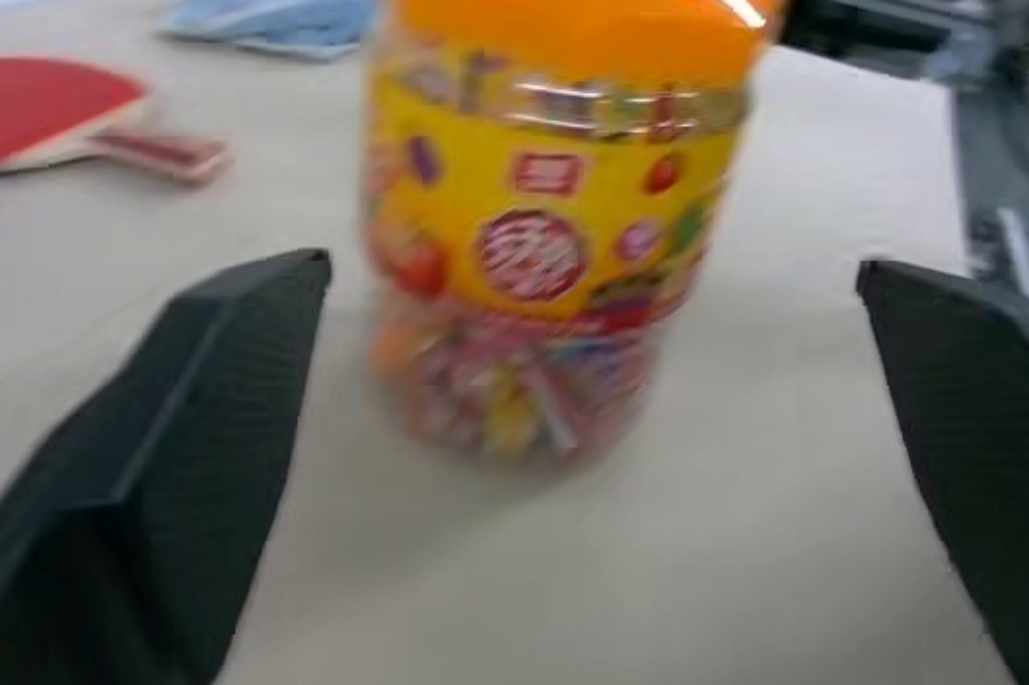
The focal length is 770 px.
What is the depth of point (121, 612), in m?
0.06
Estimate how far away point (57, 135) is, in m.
0.41
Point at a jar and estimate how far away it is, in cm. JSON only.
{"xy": [559, 133], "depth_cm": 21.2}
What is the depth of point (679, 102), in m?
0.21
